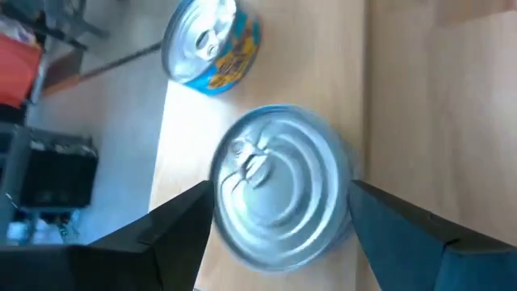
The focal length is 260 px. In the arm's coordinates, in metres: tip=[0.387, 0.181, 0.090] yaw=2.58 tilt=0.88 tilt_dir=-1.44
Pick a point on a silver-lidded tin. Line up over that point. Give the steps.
Silver-lidded tin: pixel (279, 199)
Where the gripper would land: (307, 197)
Offset right in the image ≈ -0.015 m
Offset up in the image ≈ 0.000 m
Image right, in the arm's axes = (cos(yaw), sin(yaw)) = (cos(2.58), sin(2.58)) = (-0.846, 0.533)
Image up, in the arm's axes = (-sin(yaw), cos(yaw)) = (-0.533, -0.846)
Move = offset right × image right + offset up × image up = -0.015 × (-0.846, 0.533) + 0.000 × (-0.533, -0.846) = (0.013, -0.008) m
New position = tip + move = (0.387, 0.181) + (0.013, -0.008) = (0.400, 0.173) m
Distance to move = √(0.013² + (-0.008)²) = 0.015 m
Lined up already (within 0.02 m)? 0.015 < 0.02, so yes
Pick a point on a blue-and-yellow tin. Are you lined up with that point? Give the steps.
Blue-and-yellow tin: pixel (212, 36)
Where the gripper would land: (307, 197)
Offset right in the image ≈ -0.065 m
Offset up in the image ≈ 0.118 m
Image right, in the arm's axes = (cos(yaw), sin(yaw)) = (cos(2.58), sin(2.58)) = (-0.846, 0.533)
Image up, in the arm's axes = (-sin(yaw), cos(yaw)) = (-0.533, -0.846)
Move = offset right × image right + offset up × image up = -0.065 × (-0.846, 0.533) + 0.118 × (-0.533, -0.846) = (-0.008, -0.134) m
New position = tip + move = (0.387, 0.181) + (-0.008, -0.134) = (0.379, 0.047) m
Distance to move = √((-0.008)² + (-0.134)²) = 0.134 m
Lined up (within 0.02 m)? 0.134 ≥ 0.02, so no
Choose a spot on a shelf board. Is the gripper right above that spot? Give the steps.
Shelf board: pixel (404, 97)
Where the gripper would land: (307, 197)
Offset right in the image ≈ 0.038 m
Offset up in the image ≈ 0.070 m
Image right, in the arm's axes = (cos(yaw), sin(yaw)) = (cos(2.58), sin(2.58)) = (-0.846, 0.533)
Image up, in the arm's axes = (-sin(yaw), cos(yaw)) = (-0.533, -0.846)
Move = offset right × image right + offset up × image up = 0.038 × (-0.846, 0.533) + 0.070 × (-0.533, -0.846) = (-0.069, -0.039) m
New position = tip + move = (0.387, 0.181) + (-0.069, -0.039) = (0.318, 0.142) m
Distance to move = √((-0.069)² + (-0.039)²) = 0.079 m
Lined up (within 0.02 m)? 0.079 ≥ 0.02, so no
